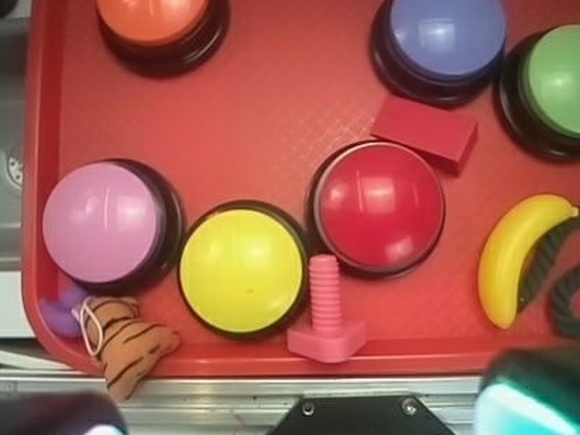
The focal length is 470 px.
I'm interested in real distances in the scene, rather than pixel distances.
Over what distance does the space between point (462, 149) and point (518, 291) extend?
9.5 centimetres

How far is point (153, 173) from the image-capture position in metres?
0.293

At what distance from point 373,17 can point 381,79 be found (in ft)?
0.150

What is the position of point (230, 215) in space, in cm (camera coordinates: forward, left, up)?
(26.9, 3.4, 0.1)

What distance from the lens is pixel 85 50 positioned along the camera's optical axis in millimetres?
315

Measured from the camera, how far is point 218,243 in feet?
0.868

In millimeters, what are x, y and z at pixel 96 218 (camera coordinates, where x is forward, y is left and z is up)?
(269, 111, 0)

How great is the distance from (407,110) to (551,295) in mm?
148

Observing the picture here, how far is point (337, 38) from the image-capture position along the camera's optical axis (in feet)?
1.021

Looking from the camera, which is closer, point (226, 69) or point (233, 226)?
point (233, 226)

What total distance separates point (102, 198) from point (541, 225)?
25.9cm

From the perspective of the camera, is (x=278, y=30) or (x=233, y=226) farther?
(x=278, y=30)

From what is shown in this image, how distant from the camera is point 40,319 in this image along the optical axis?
28.0 centimetres

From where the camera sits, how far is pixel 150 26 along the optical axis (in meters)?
0.280

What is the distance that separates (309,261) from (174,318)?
0.093 meters

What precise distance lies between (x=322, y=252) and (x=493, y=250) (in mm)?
103

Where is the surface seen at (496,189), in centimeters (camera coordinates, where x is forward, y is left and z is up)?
(29.5, -13.3, 1.8)

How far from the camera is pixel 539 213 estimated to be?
0.891 ft

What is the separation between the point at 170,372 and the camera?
0.908 feet

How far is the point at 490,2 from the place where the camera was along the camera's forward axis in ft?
0.898
